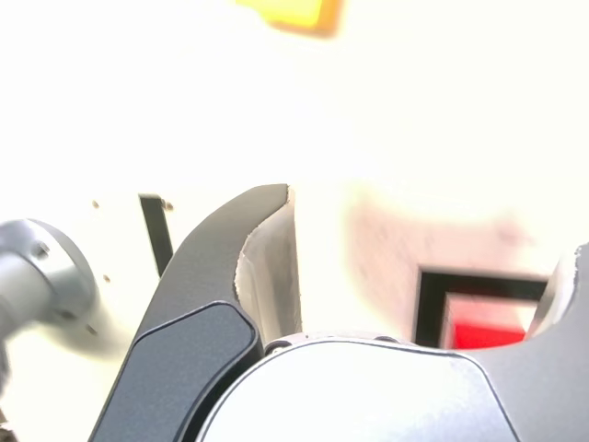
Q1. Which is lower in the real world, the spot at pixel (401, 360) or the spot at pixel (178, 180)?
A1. the spot at pixel (178, 180)

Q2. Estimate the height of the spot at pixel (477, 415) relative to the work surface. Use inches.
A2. approximately 6.3 in

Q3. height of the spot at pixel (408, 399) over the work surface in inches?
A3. approximately 6.3 in

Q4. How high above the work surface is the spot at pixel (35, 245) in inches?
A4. approximately 0.6 in

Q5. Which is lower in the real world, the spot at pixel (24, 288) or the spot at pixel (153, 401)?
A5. the spot at pixel (24, 288)

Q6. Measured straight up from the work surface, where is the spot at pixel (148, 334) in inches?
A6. approximately 6.1 in

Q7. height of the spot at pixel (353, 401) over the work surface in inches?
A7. approximately 6.4 in

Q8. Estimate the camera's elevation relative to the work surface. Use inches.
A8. approximately 7.9 in

